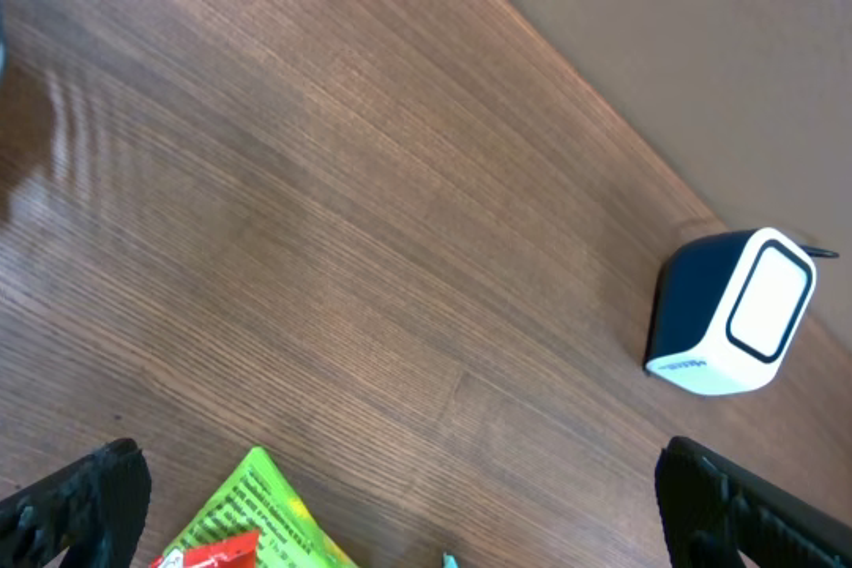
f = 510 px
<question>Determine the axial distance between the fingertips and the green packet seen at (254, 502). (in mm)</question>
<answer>That'd be 95 mm.</answer>
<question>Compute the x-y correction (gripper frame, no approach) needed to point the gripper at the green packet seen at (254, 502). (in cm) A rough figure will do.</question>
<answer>It's 7 cm left and 12 cm down.</answer>
